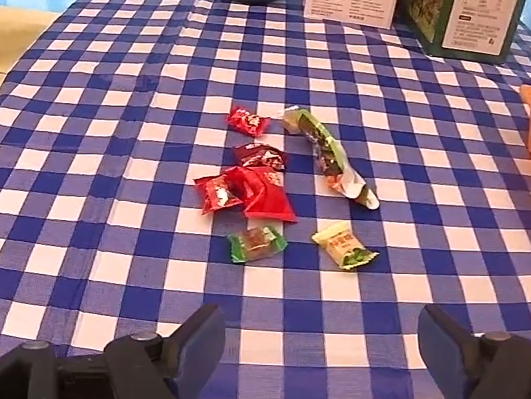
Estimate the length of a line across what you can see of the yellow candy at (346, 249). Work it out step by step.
Physical size ≈ 4.2 cm
Opposite edges: (324, 227), (362, 265)
Size in the image = √((362 − 324)² + (265 − 227)²) = 54 px
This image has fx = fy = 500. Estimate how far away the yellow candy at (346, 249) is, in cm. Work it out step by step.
Depth = focal length × physical size ÷ size in the image = 500 × 4.2 ÷ 54 = 38.9 cm
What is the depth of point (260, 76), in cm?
55.4
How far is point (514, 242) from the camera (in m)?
0.423
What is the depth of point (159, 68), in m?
0.533
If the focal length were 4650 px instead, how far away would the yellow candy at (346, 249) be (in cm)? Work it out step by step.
Depth = focal length × physical size ÷ size in the image = 4650 × 4.2 ÷ 54 = 361.7 cm
